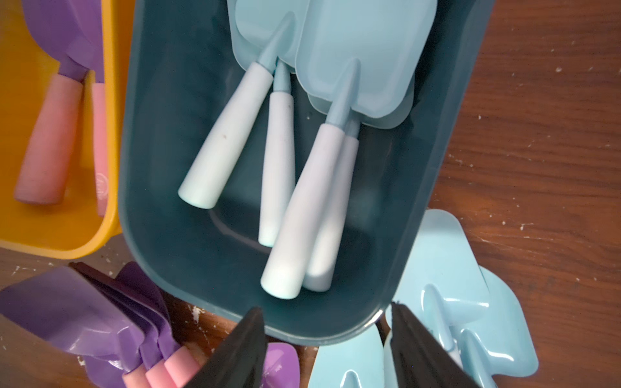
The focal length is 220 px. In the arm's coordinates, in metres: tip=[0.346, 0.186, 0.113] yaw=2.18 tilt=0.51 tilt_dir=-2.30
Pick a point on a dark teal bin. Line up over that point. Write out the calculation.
Dark teal bin: pixel (174, 134)
Spot straight below the gripper: (331, 276)
Gap right in the image ≈ -0.110 m
Gap up in the image ≈ 0.092 m
Image right, in the arm's axes = (cos(yaw), sin(yaw)) = (cos(2.18), sin(2.18)) = (-0.572, 0.820)
Image up, in the arm's axes = (-sin(yaw), cos(yaw)) = (-0.820, -0.572)
Move = gap right * image right + gap up * image up = -0.110 * (-0.572, 0.820) + 0.092 * (-0.820, -0.572) = (-0.013, -0.143) m
Target = tip + move = (0.346, 0.186) + (-0.013, -0.143) = (0.333, 0.043) m
Length of the move = sqrt((-0.013)^2 + (-0.143)^2) = 0.144 m
Lined up already (within 0.02 m)? 0.144 >= 0.02, so no
